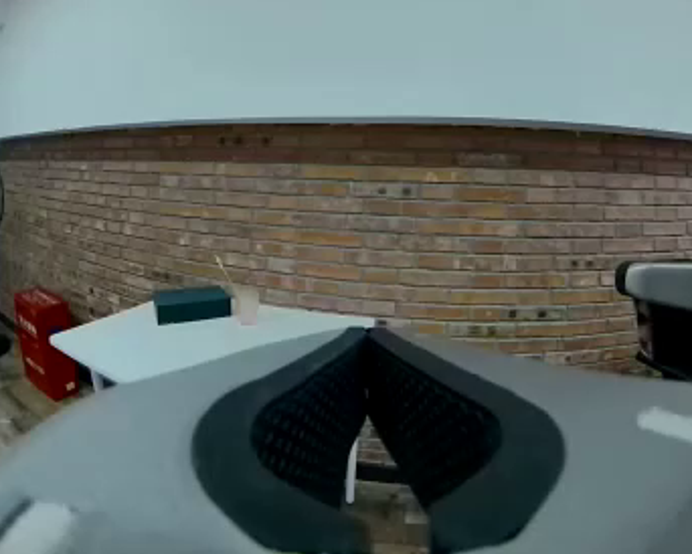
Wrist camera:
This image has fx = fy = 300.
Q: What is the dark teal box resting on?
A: The dark teal box is on a white table.
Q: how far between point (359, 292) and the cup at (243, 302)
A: 39.0 cm
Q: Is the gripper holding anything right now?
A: No, it's holding nothing
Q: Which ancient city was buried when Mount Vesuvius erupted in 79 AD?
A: The Roman city of Pompeii was buried by that eruption.
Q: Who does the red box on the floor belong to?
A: Can't tell from the photo
